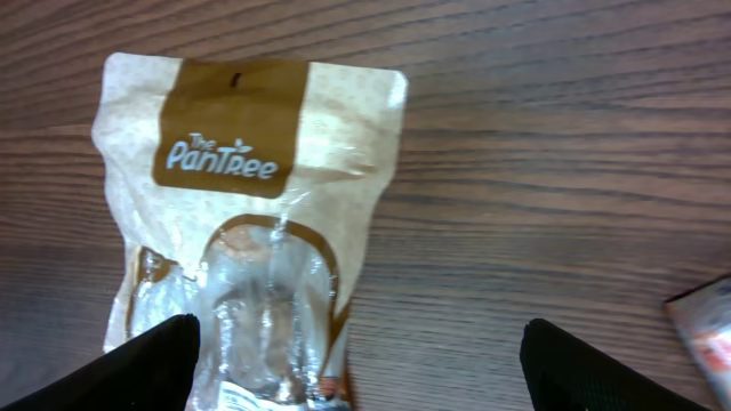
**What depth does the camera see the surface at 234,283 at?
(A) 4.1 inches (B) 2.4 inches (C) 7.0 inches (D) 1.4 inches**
C

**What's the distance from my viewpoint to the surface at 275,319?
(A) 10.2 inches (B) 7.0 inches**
B

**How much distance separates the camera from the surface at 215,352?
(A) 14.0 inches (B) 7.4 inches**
B

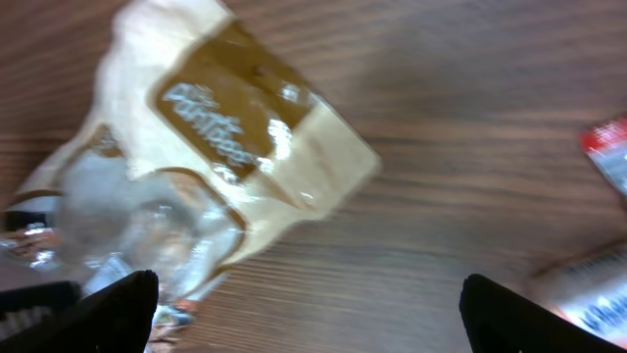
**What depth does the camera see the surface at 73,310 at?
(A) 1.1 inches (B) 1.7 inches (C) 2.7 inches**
C

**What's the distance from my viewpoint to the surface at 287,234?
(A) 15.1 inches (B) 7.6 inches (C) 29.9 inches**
B

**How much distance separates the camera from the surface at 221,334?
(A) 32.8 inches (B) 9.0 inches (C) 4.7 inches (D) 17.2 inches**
B

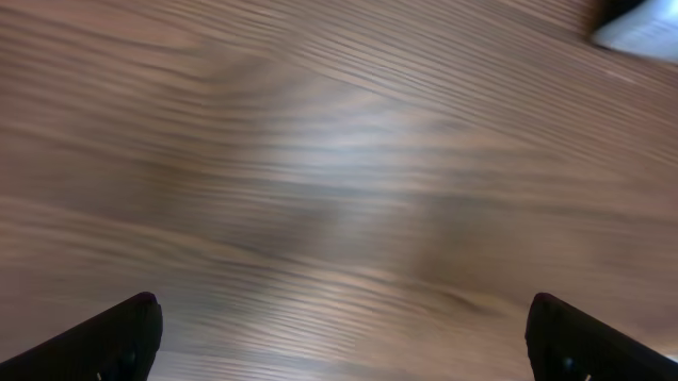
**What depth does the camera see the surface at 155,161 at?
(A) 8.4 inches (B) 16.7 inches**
A

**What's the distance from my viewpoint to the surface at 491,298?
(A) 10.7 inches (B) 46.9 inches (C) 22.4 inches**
A

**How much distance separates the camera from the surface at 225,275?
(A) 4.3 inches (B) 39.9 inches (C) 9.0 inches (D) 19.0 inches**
C

